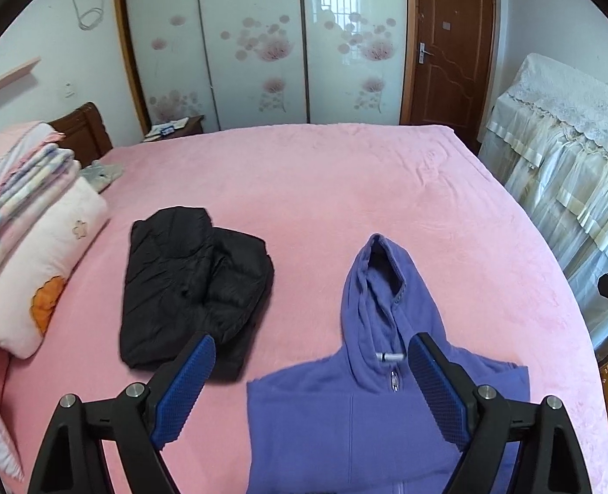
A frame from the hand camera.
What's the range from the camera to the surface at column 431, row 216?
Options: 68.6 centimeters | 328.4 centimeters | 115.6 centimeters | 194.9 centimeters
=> 68.6 centimeters
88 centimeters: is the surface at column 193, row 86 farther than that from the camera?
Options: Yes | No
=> Yes
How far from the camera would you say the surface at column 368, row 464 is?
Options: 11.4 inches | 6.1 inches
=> 11.4 inches
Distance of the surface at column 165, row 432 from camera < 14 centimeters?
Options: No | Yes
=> Yes
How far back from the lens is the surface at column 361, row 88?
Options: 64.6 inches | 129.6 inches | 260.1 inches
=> 64.6 inches
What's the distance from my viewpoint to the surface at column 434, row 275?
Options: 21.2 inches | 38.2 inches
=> 21.2 inches
